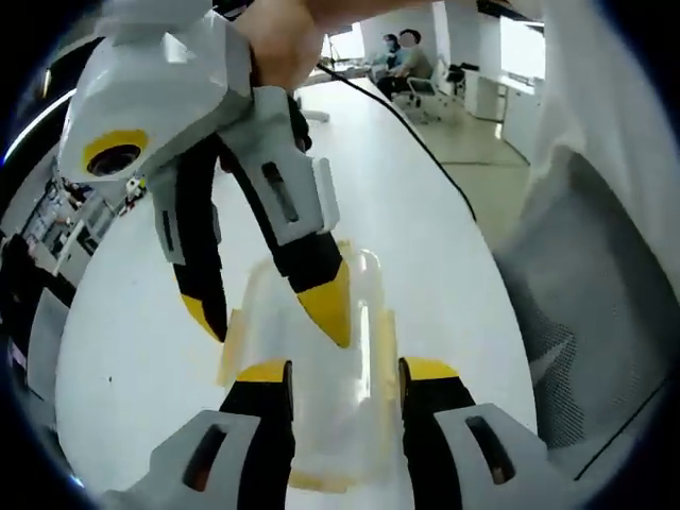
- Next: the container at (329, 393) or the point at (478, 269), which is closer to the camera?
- the container at (329, 393)
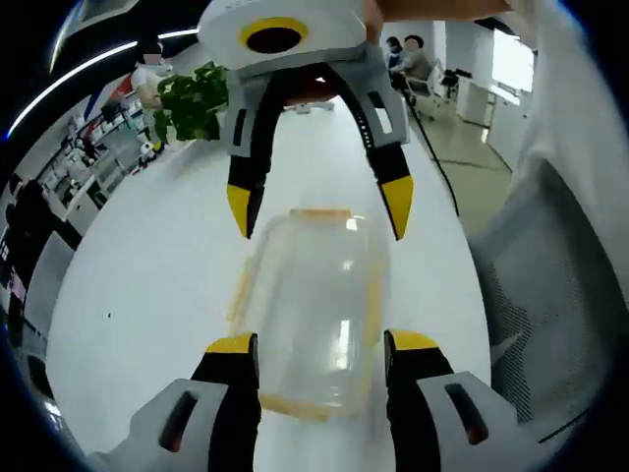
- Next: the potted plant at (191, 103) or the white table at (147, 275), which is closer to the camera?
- the white table
